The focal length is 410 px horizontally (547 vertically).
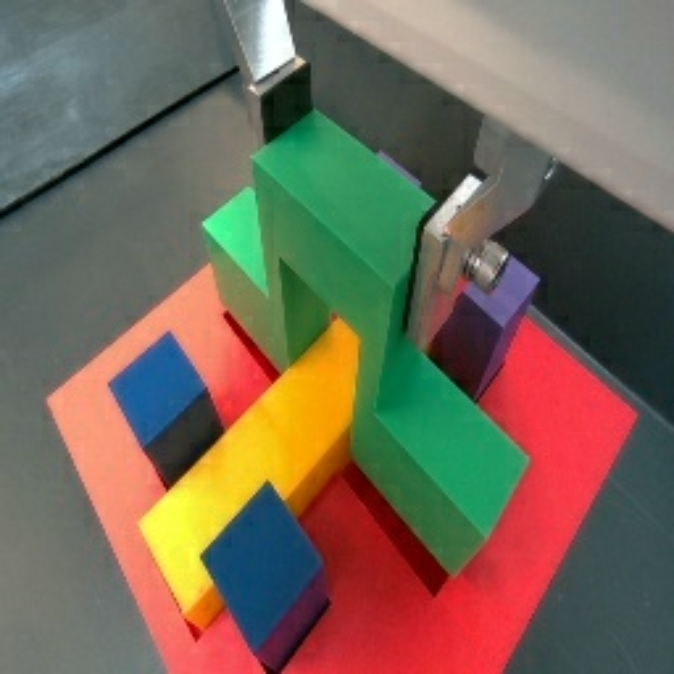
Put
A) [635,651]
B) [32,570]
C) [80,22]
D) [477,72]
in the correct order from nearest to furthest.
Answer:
[477,72]
[635,651]
[32,570]
[80,22]

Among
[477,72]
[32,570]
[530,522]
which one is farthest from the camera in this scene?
[32,570]

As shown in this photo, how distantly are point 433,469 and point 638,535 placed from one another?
0.181m

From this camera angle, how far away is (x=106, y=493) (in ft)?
0.669

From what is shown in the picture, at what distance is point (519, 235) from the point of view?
30.4cm

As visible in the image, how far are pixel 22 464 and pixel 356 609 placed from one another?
0.766 ft

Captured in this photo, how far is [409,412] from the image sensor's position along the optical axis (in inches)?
6.41

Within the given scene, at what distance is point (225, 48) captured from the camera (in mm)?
456

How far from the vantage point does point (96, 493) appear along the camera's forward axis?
0.670 ft

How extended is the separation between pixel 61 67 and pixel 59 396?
0.286 metres

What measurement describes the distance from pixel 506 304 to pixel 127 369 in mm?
165

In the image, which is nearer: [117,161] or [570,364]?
[570,364]

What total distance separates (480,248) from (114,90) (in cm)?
42.2

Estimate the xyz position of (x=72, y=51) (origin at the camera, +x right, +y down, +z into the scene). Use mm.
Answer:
(-246, -205, 389)

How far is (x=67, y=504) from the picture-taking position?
0.842ft

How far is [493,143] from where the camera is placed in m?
0.098

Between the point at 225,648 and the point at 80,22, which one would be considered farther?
the point at 80,22

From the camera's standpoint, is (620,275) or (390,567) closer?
(390,567)

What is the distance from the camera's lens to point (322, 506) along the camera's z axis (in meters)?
0.200

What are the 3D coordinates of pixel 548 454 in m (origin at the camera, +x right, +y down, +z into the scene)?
(0.113, 0.045, 0.210)

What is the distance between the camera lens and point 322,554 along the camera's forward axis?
191 millimetres

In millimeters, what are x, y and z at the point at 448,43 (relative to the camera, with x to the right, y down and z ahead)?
(21, -38, 71)

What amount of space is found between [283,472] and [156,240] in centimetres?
24.2
